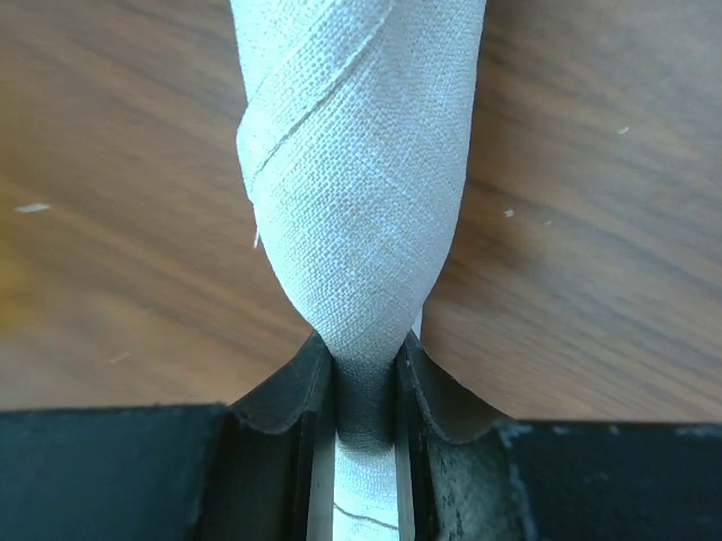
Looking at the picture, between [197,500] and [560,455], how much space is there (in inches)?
1.02

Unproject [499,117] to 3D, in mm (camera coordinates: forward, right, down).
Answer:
(126, 37, -46)

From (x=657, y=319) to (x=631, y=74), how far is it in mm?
78

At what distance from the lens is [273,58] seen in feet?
0.282

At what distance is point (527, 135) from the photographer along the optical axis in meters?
0.127

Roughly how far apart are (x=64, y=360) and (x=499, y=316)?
9.94 inches

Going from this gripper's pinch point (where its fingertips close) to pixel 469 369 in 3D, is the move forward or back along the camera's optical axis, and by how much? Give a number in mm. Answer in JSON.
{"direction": "forward", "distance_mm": 28}

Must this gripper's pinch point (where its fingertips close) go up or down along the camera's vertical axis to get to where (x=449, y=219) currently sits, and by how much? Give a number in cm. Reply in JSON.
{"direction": "up", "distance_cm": 3.2}

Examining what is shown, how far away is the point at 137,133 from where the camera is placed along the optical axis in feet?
0.537

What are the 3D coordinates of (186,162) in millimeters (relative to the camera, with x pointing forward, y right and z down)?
(164, -68, -43)

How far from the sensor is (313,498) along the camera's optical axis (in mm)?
61

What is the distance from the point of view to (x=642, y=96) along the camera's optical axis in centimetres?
11.4

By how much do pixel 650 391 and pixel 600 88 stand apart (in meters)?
0.109

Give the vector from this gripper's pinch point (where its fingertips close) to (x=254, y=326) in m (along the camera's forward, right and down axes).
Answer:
(0.050, -0.051, 0.004)

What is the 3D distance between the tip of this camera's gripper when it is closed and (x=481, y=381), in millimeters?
60

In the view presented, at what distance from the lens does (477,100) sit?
0.126 m

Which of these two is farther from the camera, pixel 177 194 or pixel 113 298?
pixel 113 298

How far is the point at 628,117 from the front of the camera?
0.117 m

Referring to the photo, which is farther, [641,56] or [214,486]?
[641,56]

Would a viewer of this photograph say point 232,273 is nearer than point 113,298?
Yes

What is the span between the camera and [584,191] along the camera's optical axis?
0.130 meters

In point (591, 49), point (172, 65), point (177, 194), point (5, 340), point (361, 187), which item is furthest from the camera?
point (5, 340)

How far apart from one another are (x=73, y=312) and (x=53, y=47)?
0.136 metres

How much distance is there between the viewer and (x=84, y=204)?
190 millimetres

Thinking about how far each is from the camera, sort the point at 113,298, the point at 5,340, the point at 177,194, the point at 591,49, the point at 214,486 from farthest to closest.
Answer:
the point at 5,340
the point at 113,298
the point at 177,194
the point at 591,49
the point at 214,486

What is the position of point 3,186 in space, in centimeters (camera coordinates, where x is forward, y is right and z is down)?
(19.8, -16.6, -4.1)

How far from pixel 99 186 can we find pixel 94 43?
0.185 ft
